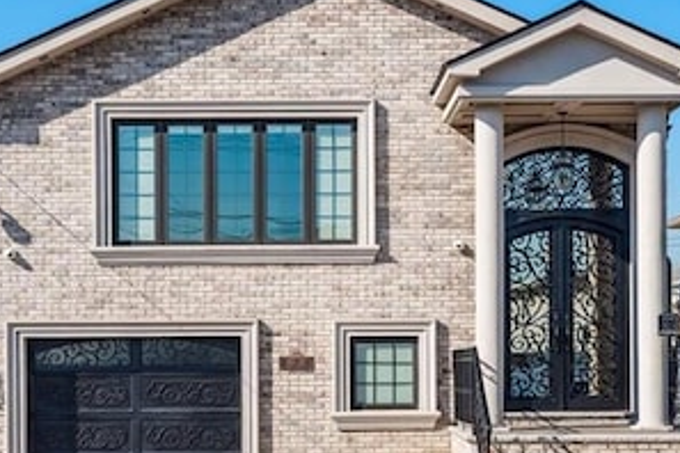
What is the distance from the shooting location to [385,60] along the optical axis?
13967 millimetres

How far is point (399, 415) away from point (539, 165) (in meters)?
3.50

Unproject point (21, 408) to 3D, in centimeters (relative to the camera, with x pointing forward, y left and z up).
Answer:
(1354, 387, -221)

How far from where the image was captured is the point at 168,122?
45.7 ft

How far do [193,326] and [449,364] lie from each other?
314 centimetres

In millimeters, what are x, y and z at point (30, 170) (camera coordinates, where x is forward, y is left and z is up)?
(13774, 3778, 684)

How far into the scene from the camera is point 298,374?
13.6 m

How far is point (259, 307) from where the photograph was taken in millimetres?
13663

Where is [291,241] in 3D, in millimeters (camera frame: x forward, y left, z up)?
(13856, 592, -185)

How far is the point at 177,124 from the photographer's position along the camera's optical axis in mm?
13964

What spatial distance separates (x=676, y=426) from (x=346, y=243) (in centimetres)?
437

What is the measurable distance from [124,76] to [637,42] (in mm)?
6024

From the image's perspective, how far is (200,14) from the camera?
13976mm

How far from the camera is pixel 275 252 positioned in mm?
13686

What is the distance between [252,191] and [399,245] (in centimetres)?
192

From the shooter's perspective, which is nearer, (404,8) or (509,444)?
(509,444)

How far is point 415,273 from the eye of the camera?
13730 mm

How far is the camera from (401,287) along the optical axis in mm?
13699

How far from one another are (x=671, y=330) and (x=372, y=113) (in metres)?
4.35
